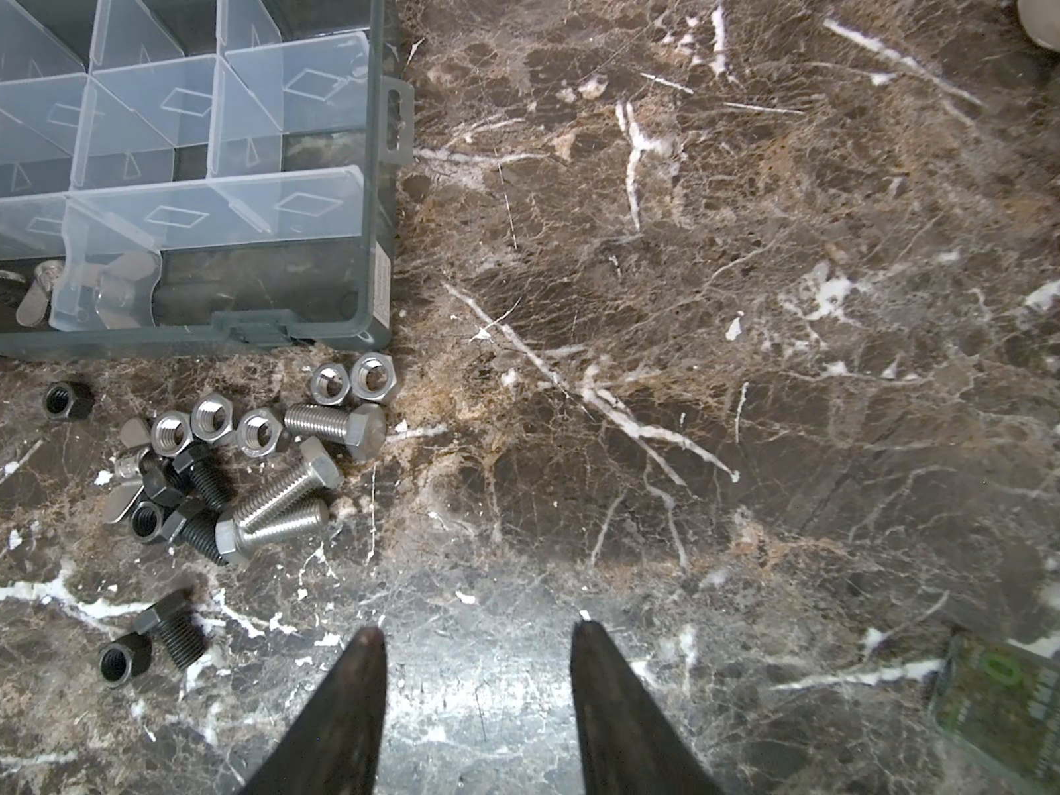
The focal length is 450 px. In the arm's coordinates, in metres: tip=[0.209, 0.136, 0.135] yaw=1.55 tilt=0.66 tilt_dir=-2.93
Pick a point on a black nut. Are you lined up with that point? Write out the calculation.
Black nut: pixel (67, 395)
Where the gripper would land if lowered vertically: (521, 551)
Error right in the picture ~ -0.264 m
Error up in the picture ~ 0.078 m
Picture right, in the arm's axes = (cos(yaw), sin(yaw)) = (cos(1.55), sin(1.55)) = (0.021, 1.000)
Picture up, in the arm's axes = (-sin(yaw), cos(yaw)) = (-1.000, 0.021)
Move = error right * picture right + error up * picture up = -0.264 * (0.021, 1.000) + 0.078 * (-1.000, 0.021) = (-0.084, -0.262) m
Goal = tip + move = (0.209, 0.136) + (-0.084, -0.262) = (0.125, -0.126) m
Length of the move = sqrt((-0.084)**2 + (-0.262)**2) = 0.275 m
Lined up (within 0.02 m)? 0.275 >= 0.02, so no
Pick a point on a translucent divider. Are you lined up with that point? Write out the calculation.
Translucent divider: pixel (306, 78)
Where the gripper would land if lowered vertically: (521, 551)
Error right in the picture ~ -0.103 m
Error up in the picture ~ 0.222 m
Picture right, in the arm's axes = (cos(yaw), sin(yaw)) = (cos(1.55), sin(1.55)) = (0.021, 1.000)
Picture up, in the arm's axes = (-sin(yaw), cos(yaw)) = (-1.000, 0.021)
Move = error right * picture right + error up * picture up = -0.103 * (0.021, 1.000) + 0.222 * (-1.000, 0.021) = (-0.224, -0.098) m
Goal = tip + move = (0.209, 0.136) + (-0.224, -0.098) = (-0.015, 0.038) m
Length of the move = sqrt((-0.224)**2 + (-0.098)**2) = 0.244 m
Lined up (within 0.02 m)? 0.244 >= 0.02, so no
